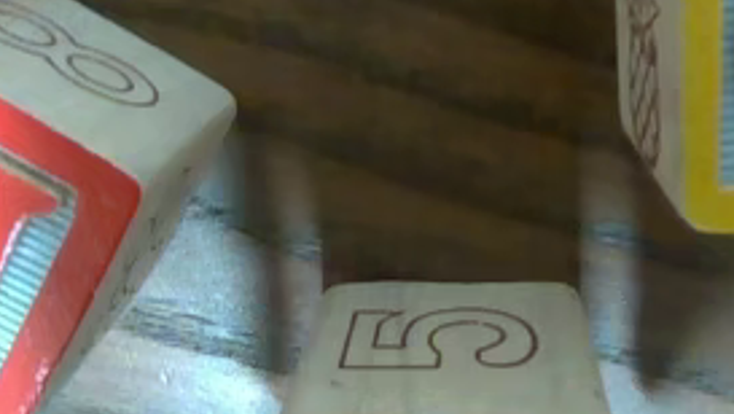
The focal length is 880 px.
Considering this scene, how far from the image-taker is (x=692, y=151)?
2.51 inches

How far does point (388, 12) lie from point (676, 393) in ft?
0.188

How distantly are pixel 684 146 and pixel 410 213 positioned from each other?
0.041 metres

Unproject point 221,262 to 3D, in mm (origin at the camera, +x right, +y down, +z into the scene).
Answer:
(-17, 6, 105)

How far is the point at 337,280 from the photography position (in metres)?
0.104

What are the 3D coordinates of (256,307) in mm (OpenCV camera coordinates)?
(-13, 12, 106)

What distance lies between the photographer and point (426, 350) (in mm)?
87

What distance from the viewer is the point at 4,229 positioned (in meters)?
0.072

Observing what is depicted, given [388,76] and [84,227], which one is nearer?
[84,227]

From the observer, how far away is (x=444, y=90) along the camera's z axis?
95 mm

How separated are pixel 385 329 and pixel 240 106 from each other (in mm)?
29

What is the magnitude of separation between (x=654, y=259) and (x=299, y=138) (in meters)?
0.043

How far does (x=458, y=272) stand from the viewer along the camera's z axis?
0.334 ft

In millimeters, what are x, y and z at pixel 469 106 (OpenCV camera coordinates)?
(11, -11, 95)

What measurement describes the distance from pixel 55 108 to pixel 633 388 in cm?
7.2

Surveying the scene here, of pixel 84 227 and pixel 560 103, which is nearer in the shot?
pixel 84 227

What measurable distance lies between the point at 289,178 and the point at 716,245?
1.95 inches

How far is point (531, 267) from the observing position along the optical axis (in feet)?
0.330

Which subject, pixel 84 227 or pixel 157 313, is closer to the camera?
pixel 84 227

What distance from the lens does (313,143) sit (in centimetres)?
9.9

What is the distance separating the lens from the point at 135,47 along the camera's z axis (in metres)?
0.093
